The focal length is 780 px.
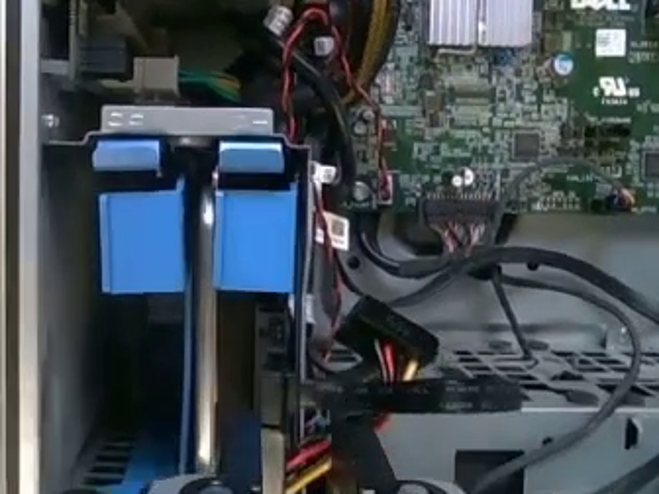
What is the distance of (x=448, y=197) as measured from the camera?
13.57 inches

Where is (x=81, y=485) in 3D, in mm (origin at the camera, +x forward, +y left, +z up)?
(245, 80, -77)

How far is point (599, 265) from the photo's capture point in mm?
371

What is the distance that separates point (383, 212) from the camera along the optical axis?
34.9 centimetres

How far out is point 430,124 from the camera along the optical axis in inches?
13.42

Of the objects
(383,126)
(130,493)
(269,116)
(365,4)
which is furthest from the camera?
(383,126)

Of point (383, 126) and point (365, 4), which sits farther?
point (383, 126)

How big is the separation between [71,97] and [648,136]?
10.19 inches

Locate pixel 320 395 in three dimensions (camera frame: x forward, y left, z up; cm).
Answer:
(20.1, 0.3, -3.8)

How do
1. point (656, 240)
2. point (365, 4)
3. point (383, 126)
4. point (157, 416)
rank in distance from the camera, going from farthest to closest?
1. point (656, 240)
2. point (383, 126)
3. point (157, 416)
4. point (365, 4)

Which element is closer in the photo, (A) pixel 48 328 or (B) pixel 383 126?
(A) pixel 48 328

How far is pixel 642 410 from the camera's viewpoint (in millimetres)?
281

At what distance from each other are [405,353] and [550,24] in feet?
0.663

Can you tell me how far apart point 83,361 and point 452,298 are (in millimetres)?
173

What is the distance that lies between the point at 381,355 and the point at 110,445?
126mm

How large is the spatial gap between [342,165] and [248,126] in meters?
0.085

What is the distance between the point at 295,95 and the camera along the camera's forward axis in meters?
0.281

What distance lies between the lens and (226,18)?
31.6 centimetres

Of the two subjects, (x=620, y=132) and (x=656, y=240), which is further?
(x=656, y=240)

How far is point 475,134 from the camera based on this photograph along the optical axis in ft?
1.130

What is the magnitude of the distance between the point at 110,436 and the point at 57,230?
0.111 metres

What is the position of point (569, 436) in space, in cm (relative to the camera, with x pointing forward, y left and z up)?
(27.7, -8.0, -6.4)

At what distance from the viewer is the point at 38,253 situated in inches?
7.20
